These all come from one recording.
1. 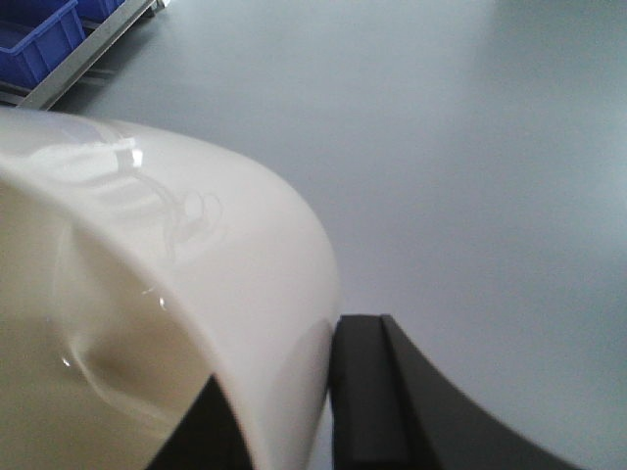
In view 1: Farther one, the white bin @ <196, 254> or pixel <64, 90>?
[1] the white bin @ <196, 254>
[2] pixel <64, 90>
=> [2]
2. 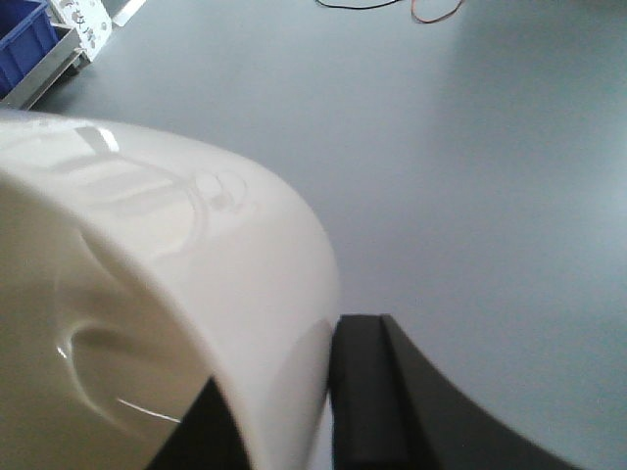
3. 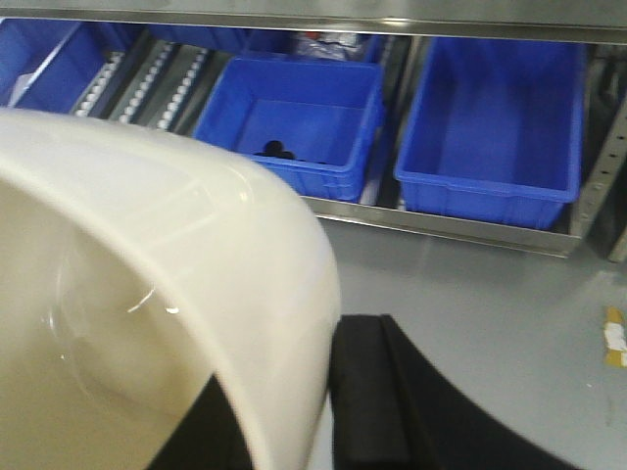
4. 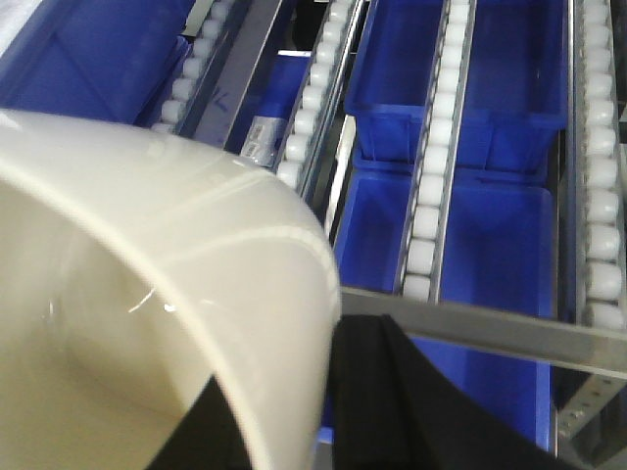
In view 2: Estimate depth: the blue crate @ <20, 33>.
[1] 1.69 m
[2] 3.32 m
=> [1]
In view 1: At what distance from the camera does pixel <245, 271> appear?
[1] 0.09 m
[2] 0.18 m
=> [1]
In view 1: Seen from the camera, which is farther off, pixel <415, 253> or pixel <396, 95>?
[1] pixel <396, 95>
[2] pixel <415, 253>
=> [1]
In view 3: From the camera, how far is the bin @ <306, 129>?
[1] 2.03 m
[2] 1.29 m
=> [2]
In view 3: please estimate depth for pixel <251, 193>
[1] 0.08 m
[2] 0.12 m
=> [2]
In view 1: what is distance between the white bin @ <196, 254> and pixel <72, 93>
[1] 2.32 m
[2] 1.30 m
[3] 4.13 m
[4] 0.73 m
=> [1]
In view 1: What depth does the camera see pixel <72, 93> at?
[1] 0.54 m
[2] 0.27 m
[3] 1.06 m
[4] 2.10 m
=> [4]
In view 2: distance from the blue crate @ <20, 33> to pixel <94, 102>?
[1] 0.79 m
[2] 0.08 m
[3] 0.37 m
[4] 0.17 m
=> [3]
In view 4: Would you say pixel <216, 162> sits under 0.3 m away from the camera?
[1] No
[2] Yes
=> [2]
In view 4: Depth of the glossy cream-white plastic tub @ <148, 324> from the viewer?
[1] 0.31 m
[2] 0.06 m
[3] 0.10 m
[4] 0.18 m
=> [4]
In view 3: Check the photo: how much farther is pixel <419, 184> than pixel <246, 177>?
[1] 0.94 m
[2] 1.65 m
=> [1]
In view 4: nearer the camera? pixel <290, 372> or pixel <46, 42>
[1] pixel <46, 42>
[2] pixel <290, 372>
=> [2]
